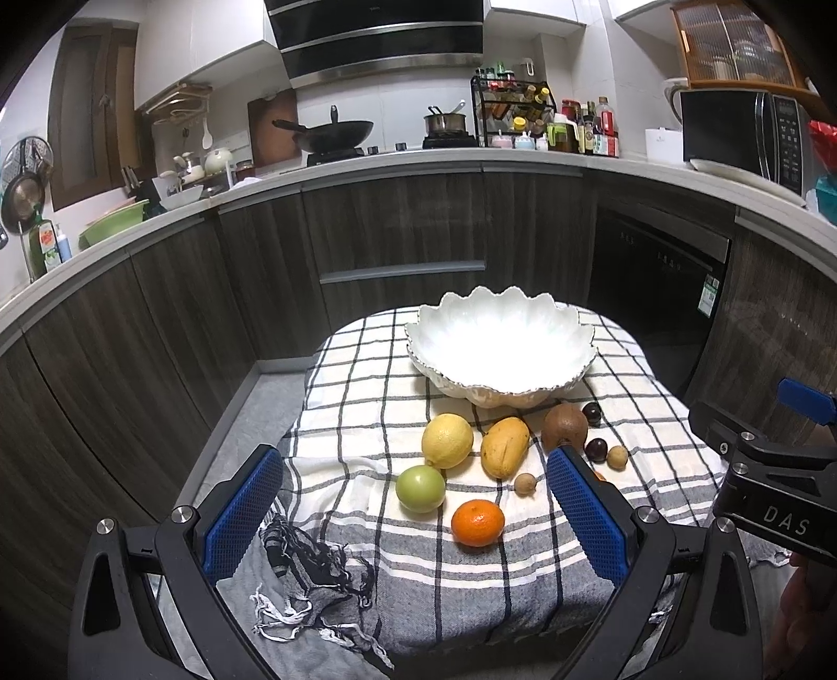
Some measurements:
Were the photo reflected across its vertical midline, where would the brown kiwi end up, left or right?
left
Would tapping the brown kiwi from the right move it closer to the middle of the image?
yes
